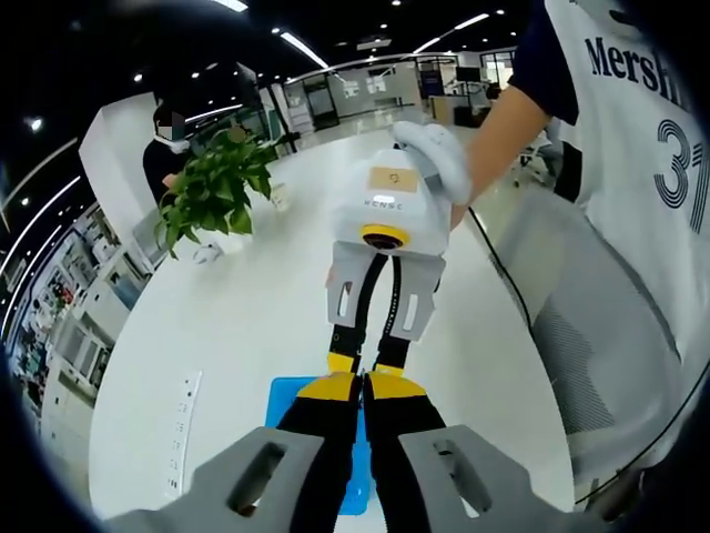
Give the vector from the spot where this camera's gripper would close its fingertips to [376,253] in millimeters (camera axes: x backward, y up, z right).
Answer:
(-56, 68, 9)

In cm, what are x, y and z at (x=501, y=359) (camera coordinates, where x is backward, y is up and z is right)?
(-25.5, -12.4, 19.3)

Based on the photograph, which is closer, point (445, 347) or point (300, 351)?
point (445, 347)

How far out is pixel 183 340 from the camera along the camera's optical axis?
41.7cm

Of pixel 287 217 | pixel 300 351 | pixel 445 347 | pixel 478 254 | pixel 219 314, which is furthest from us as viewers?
pixel 287 217

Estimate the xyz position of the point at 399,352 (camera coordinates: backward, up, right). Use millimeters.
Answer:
(-157, -61, 29)

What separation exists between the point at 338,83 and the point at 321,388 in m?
6.635

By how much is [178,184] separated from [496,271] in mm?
809

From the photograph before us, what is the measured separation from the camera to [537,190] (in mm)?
282

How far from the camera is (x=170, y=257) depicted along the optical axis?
81.3 centimetres

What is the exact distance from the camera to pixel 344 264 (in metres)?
0.176

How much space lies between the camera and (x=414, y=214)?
4.28 inches

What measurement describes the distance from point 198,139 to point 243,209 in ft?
18.795

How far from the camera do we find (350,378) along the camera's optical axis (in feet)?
0.347

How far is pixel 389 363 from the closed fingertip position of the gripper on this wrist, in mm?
46

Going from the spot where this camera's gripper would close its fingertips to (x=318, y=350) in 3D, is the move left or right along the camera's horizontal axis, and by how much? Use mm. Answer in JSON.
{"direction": "left", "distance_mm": 65}

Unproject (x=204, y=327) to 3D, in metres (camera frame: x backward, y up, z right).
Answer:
(-0.436, -0.137, -0.351)

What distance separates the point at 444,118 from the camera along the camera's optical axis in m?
4.029

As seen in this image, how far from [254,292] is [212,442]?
331 millimetres

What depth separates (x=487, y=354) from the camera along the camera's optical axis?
10.54 inches

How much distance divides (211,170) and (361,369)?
1.867 feet

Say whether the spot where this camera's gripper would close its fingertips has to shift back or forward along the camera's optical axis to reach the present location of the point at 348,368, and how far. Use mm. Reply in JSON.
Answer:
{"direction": "forward", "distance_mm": 45}

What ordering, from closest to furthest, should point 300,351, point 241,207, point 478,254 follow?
point 300,351, point 478,254, point 241,207

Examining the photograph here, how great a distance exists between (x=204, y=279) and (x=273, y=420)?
51.9 centimetres

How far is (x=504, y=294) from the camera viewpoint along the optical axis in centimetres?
32.7

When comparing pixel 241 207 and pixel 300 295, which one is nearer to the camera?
pixel 300 295

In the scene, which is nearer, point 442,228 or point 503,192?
point 442,228
